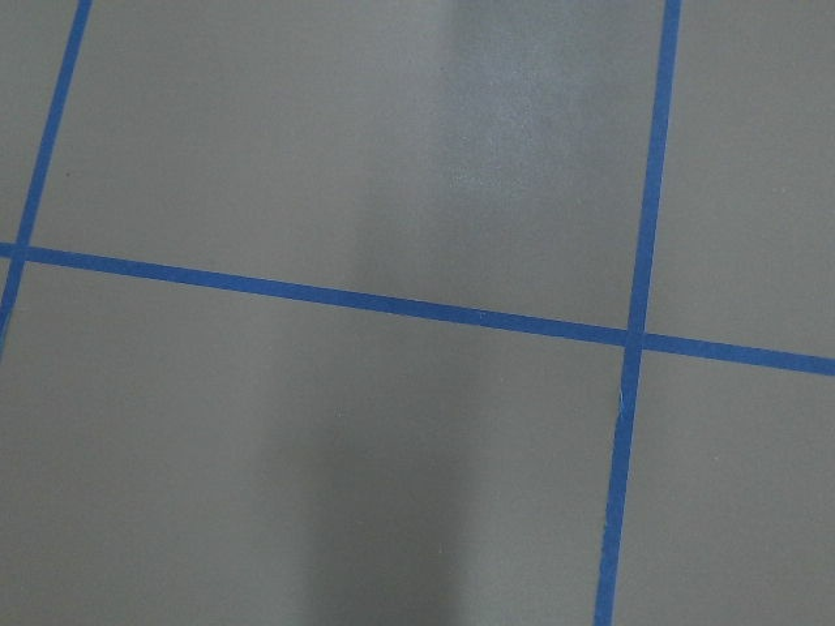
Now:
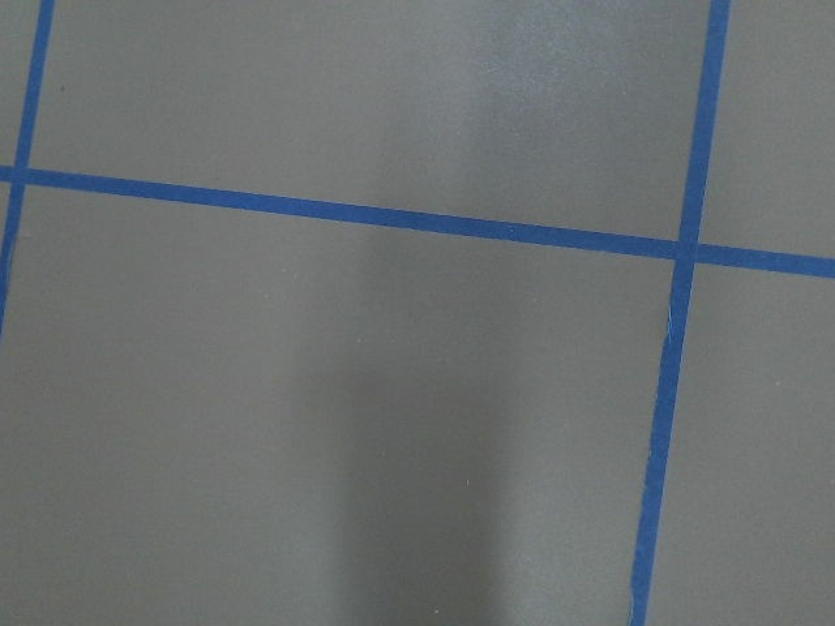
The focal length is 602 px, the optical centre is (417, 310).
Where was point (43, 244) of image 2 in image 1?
[39, 318]
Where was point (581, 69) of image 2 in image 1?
[542, 178]
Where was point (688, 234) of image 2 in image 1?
[635, 324]
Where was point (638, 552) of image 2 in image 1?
[596, 617]
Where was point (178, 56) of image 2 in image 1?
[179, 150]
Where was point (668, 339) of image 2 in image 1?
[620, 418]
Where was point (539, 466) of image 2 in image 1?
[505, 535]
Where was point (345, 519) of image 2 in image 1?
[321, 588]
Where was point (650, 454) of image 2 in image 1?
[605, 524]
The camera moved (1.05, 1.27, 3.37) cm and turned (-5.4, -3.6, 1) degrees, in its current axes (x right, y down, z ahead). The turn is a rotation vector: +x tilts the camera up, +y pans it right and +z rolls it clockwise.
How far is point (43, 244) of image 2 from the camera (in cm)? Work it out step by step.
In image 1: (39, 318)
Lens distortion: small
Corrected for the turn = (39, 318) rotated by (5.4, 3.6, -1) degrees = (89, 268)
Disparity in x = 89 - 43 = 46 px
Pixels from centre = 89 - 417 = -328 px
Depth = (focal length · move right - pixels from centre · move ahead) / disparity = (602 · 1.05 - (-328) · 3.37) / 46 = (632.1 - (-1105.36)) / 46 = 1737.46 / 46 = 37.8 cm
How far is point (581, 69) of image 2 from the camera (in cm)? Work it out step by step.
In image 1: (542, 178)
Lens distortion: small
Corrected for the turn = (542, 178) rotated by (5.4, 3.6, -1) degrees = (583, 112)
Disparity in y = 112 - 69 = 43 px
Pixels from centre = 112 - 310 = -198 px
Depth = (focal length · move down - pixels from centre · move ahead) / disparity = (602 · 1.27 - (-198) · 3.37) / 43 = (764.54 - (-667.26)) / 43 = 1431.8 / 43 = 33.3 cm
